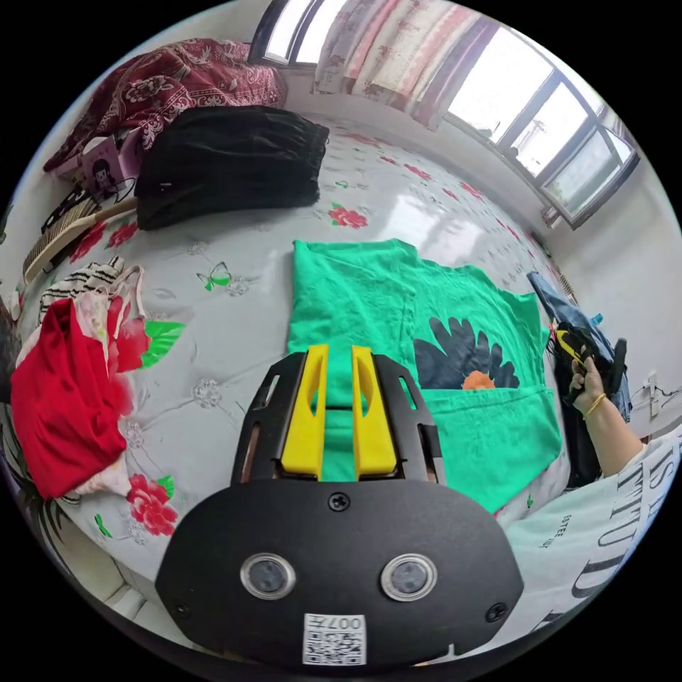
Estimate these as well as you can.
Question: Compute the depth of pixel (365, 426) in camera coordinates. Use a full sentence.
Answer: In this image, the depth of pixel (365, 426) is roughly 7.4cm.

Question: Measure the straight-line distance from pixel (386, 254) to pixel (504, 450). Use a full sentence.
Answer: In the real scene, pixel (386, 254) and pixel (504, 450) are separated by 35.3cm, point to point.

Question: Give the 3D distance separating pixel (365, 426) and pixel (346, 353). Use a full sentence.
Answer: The 3D distance between pixel (365, 426) and pixel (346, 353) comes to 13.6cm.

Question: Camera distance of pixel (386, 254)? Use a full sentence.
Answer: The distance from the camera to pixel (386, 254) is 28.3cm.

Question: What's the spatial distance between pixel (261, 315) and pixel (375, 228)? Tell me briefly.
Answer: Straight-line distance, pixel (261, 315) to pixel (375, 228): 26.1cm.

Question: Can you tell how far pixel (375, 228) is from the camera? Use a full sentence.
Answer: The distance from the camera to pixel (375, 228) comes out to 32.3cm.

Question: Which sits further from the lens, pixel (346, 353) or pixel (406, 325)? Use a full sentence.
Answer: Of pixel (406, 325) and pixel (346, 353), the more remote from the camera is pixel (406, 325).

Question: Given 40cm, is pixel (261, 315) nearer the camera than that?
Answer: Yes

